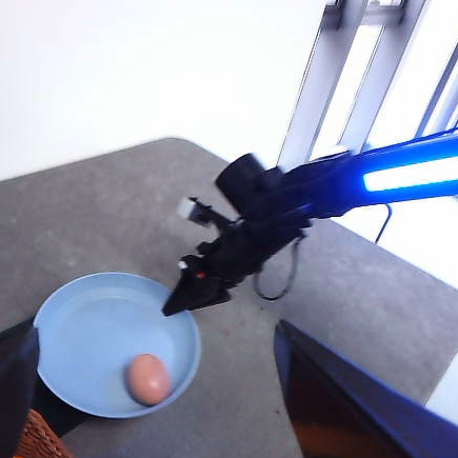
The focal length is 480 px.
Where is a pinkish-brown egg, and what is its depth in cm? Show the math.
Pixel: (148, 383)
Edges: (136, 357), (158, 402)
Apparent size = sqrt((158 - 136)**2 + (402 - 357)**2) = 50 px
True size ~ 6.1 cm
Distance from the camera = focal length * true size / apparent size = 480 * 6.1 / 50 = 58.6 cm
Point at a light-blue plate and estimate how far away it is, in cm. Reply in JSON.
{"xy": [100, 320], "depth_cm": 67.5}
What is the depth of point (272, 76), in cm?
149.2
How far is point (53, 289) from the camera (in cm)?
72.2
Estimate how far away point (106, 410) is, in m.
0.553
